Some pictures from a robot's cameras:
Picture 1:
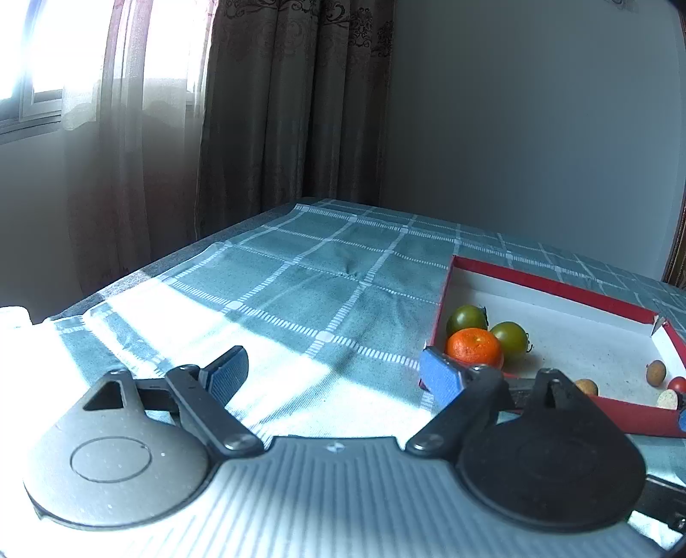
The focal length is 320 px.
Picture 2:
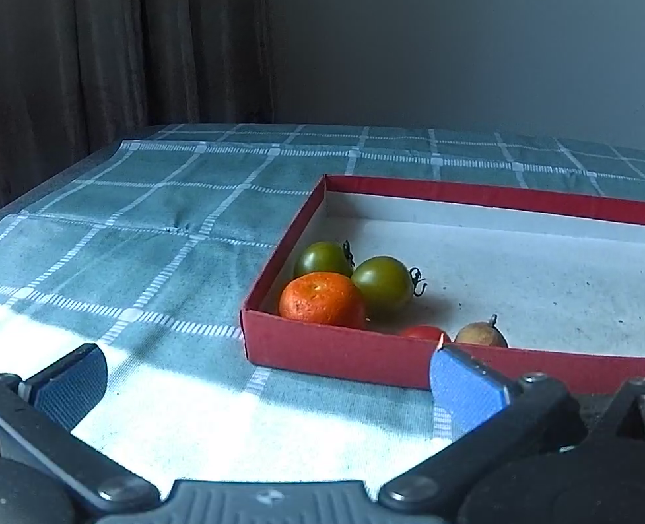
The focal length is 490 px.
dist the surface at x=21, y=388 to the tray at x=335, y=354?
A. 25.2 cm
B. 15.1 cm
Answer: B.
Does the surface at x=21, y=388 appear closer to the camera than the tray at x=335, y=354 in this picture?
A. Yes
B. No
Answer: A.
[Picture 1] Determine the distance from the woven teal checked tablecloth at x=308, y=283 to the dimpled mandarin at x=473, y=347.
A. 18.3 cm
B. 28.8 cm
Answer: A.
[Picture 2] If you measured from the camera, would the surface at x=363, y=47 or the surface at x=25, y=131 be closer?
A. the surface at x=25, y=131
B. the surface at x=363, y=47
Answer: A.
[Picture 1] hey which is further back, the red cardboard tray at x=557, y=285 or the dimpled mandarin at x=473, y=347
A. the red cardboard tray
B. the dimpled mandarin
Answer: A.
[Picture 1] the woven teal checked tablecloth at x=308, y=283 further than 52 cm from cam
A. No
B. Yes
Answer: A.
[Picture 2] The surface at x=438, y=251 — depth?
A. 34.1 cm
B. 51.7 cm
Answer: A.
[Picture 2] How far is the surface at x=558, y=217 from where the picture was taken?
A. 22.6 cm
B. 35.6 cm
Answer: B.
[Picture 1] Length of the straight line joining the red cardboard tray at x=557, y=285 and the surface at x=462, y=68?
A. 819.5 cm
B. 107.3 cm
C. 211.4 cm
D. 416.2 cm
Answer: B.
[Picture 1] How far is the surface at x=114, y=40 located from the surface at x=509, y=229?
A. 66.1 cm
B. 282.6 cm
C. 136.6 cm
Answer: C.
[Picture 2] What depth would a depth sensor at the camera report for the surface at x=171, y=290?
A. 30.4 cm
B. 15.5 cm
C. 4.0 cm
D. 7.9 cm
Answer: A.
